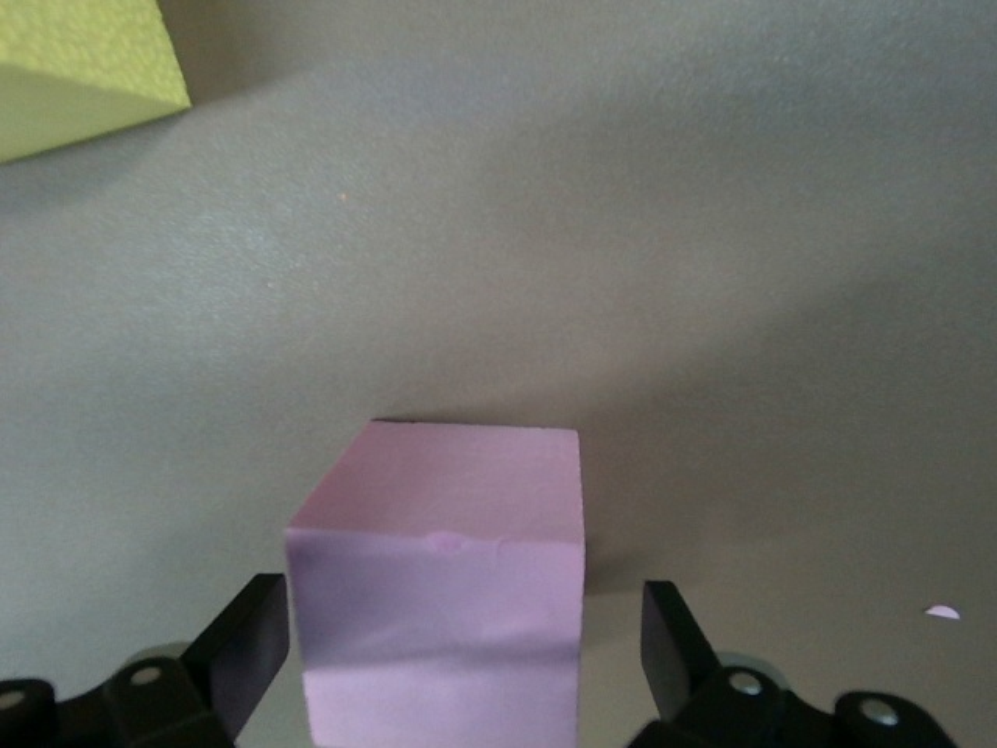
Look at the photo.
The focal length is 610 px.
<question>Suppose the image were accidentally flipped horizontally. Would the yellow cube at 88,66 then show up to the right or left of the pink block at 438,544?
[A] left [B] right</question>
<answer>B</answer>
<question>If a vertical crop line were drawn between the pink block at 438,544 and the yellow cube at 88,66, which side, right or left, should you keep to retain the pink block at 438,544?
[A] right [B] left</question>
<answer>A</answer>
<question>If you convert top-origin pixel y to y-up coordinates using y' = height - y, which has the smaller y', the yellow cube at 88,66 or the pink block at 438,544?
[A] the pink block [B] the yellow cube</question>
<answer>A</answer>
